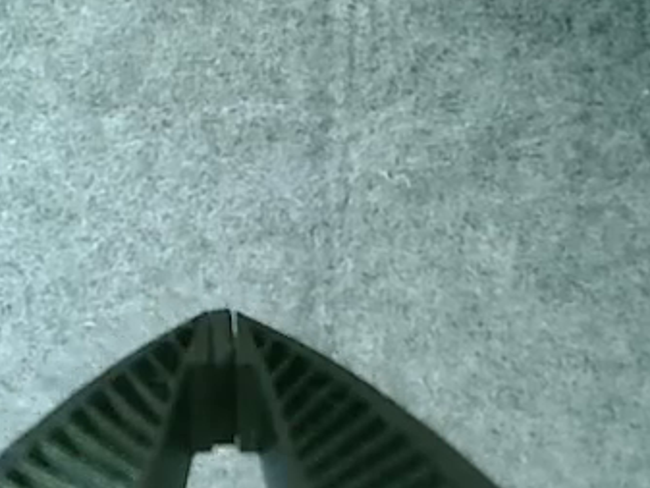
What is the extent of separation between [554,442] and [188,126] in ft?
0.350

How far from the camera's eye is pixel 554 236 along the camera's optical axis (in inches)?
7.45

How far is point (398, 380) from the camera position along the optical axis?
7.93 inches

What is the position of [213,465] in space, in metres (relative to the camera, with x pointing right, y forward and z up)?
(-0.026, 0.204, -0.050)

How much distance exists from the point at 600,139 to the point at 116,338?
0.115 metres

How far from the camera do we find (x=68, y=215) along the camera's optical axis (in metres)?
0.195

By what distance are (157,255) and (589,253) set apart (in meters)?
0.094

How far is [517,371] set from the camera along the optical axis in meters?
0.198

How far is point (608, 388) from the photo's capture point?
0.197 m

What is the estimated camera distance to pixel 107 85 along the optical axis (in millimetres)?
190

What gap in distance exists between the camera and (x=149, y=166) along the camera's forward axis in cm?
19.2

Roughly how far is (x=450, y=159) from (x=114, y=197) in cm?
7.4

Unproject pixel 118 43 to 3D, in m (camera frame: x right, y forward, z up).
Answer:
(-0.045, 0.188, 0.044)

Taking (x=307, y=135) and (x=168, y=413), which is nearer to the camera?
(x=168, y=413)

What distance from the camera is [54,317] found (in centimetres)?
20.0

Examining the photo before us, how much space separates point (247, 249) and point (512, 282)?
5.8 centimetres

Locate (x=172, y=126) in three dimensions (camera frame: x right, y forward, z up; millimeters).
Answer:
(-34, 190, 26)

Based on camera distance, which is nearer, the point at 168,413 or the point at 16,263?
the point at 168,413

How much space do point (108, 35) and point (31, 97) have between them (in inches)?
0.89

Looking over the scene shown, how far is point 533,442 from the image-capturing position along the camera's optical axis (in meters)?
0.202
